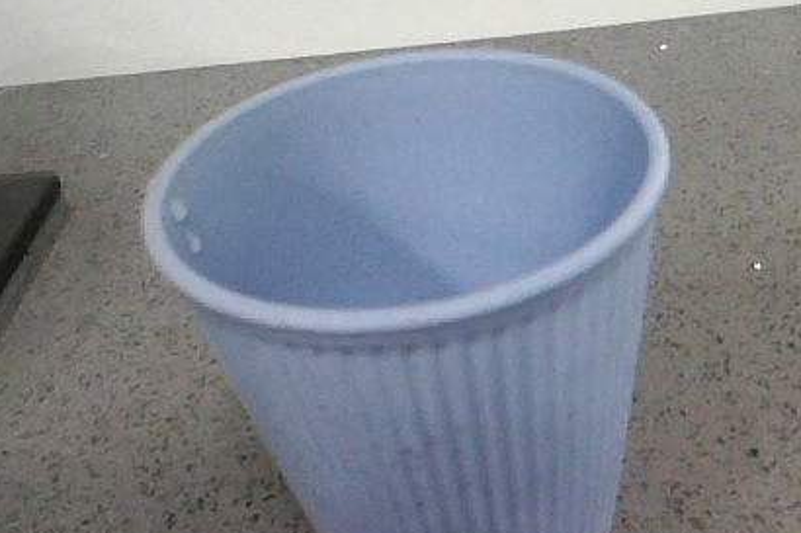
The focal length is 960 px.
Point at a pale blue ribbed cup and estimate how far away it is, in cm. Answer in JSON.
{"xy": [407, 239], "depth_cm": 20.0}
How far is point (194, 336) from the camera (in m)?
0.298
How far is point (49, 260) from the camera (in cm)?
33.8
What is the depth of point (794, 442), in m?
0.246
